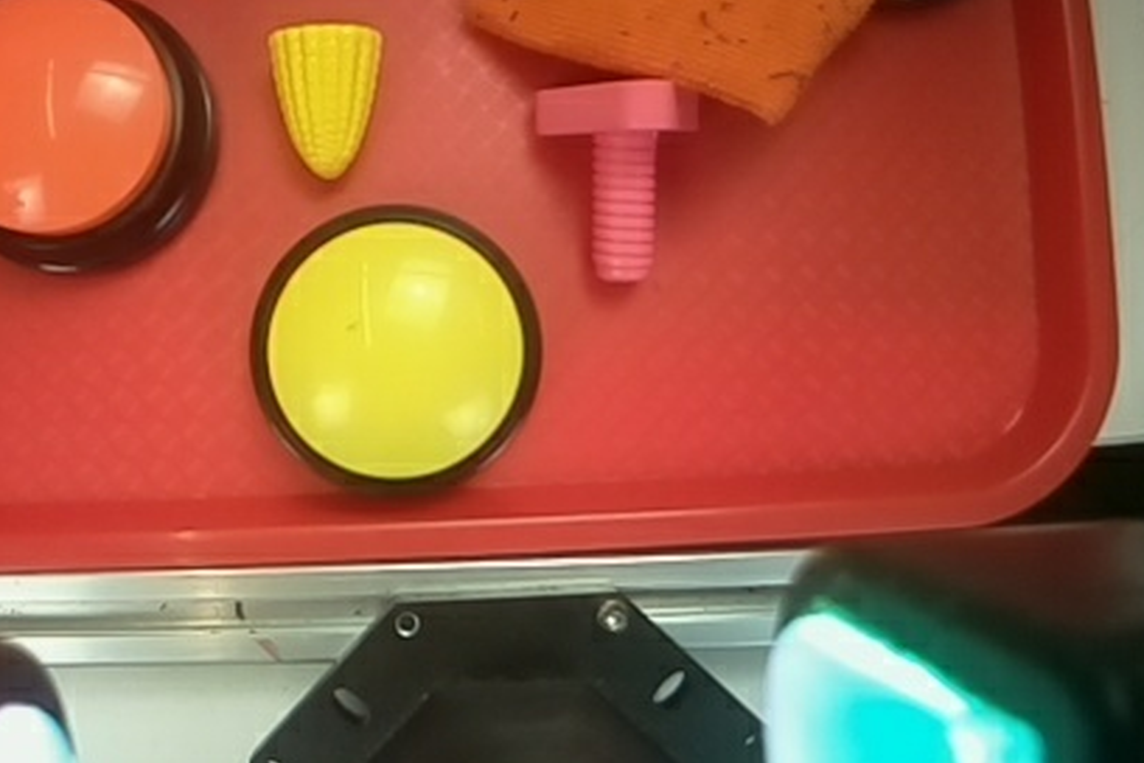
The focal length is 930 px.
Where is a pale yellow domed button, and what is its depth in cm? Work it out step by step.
Location: (399, 346)
Edges: (250, 350), (539, 350)
Size in pixels = 539 - 250 = 289 px
Real size: about 8.2 cm
Depth = focal length * real size / size in pixels = 930 * 8.2 / 289 = 26.4 cm
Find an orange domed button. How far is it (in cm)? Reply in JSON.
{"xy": [60, 119], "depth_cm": 25.7}
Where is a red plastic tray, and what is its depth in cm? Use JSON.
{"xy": [901, 405], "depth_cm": 29.2}
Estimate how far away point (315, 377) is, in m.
0.253
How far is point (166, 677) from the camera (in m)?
0.280
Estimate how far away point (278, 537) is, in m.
0.275
